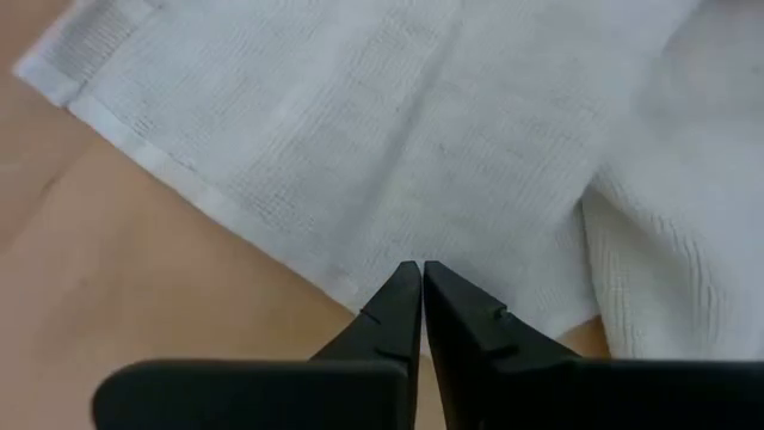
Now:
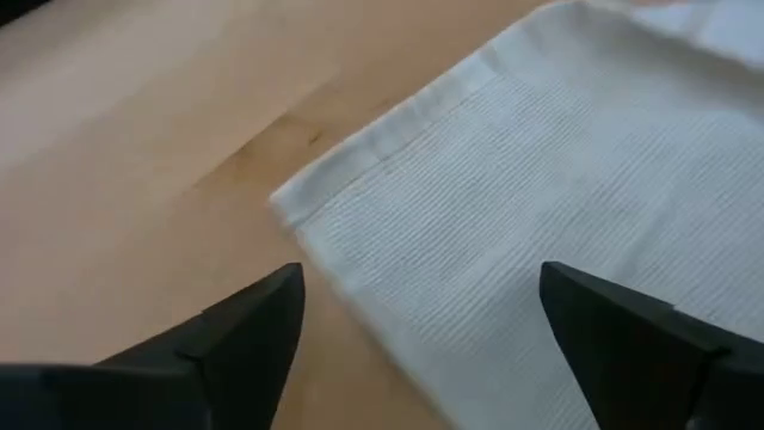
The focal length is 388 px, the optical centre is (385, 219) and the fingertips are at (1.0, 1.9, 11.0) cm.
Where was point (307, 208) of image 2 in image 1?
[74, 77]
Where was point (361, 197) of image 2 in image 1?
[140, 57]
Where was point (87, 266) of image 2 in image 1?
out of view
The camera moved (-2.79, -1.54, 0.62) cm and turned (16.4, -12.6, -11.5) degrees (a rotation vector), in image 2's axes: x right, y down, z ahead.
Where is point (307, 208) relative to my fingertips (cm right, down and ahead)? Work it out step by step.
In image 1: (74, 77)
Lens distortion: small
With the camera's turn undone = (74, 77) rotated by (-16.4, 12.6, 11.5) degrees = (227, 163)
Shift in x = 227 − 307 = -80 px
Pixels from centre = 227 − 385 = -158 px
Depth = (focal length × move right − pixels from centre × move ahead) / shift = (388 × (-2.79) − (-158) × 0.62) / (-80) = (-1082.52 − (-97.96)) / (-80) = -984.56 / (-80) = 12.3 cm
Right of the camera = (x − centre x) × depth / focal length = (307 − 385) × 12.3 / 388 = -2.5 cm
Down from the camera = (y − centre y) × depth / focal length = (208 − 219) × 12.3 / 388 = -0.3 cm
From the fingertips = (right, down, depth) − fingertips = (-2.5, -0.3, 12.3) − (1.0, 1.9, 11.0) = (-3.5, -2.2, 1.3) cm
Would the fingertips close on that exact spot? no
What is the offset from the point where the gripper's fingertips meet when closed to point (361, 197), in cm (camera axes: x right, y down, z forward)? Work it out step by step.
In image 1: (140, 57)
Lens distortion: small
With the camera's turn undone = (140, 57) rotated by (-16.4, 12.6, 11.5) degrees = (280, 155)
Shift in x = 280 − 361 = -81 px
Pixels from centre = 280 − 385 = -105 px
Depth = (focal length × move right − pixels from centre × move ahead) / shift = (388 × (-2.79) − (-105) × 0.62) / (-81) = (-1082.52 − (-65.1)) / (-81) = -1017.42 / (-81) = 12.6 cm
Right of the camera = (x − centre x) × depth / focal length = (361 − 385) × 12.6 / 388 = -0.8 cm
Down from the camera = (y − centre y) × depth / focal length = (197 − 219) × 12.6 / 388 = -0.7 cm
From the fingertips = (right, down, depth) − fingertips = (-0.8, -0.7, 12.6) − (1.0, 1.9, 11.0) = (-1.8, -2.6, 1.6) cm
Would the fingertips close on that exact spot? no
